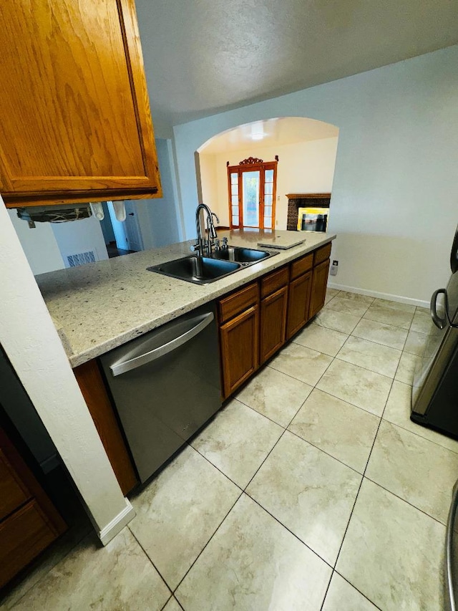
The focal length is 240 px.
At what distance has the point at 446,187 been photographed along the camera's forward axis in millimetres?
2326

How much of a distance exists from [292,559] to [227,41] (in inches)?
126

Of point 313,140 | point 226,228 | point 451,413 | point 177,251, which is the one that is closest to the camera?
point 451,413

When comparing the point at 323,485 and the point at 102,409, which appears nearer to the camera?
the point at 102,409

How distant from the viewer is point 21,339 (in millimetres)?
622

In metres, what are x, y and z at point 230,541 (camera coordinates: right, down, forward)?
(0.00, 1.00, 1.00)

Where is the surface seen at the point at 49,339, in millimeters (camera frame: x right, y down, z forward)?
(-501, 96, 664)

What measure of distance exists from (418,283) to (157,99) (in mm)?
3876

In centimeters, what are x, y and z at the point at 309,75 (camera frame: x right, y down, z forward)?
(81, -231, 239)

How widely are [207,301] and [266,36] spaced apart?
7.03 feet

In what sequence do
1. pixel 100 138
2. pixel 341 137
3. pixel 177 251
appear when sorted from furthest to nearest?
pixel 341 137
pixel 177 251
pixel 100 138

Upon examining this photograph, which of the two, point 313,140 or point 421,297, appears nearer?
point 421,297

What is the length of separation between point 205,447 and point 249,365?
571 mm

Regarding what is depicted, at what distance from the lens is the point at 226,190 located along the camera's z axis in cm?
822

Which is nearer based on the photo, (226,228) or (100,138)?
(100,138)

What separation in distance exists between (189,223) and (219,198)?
164 inches

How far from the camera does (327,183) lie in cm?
636

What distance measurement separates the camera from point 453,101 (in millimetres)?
2119

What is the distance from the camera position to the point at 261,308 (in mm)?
1593

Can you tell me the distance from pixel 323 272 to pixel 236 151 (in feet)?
22.6

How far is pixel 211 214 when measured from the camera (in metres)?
1.61

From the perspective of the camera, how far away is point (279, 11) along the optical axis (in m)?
1.54

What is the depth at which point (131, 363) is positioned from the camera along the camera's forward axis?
89cm
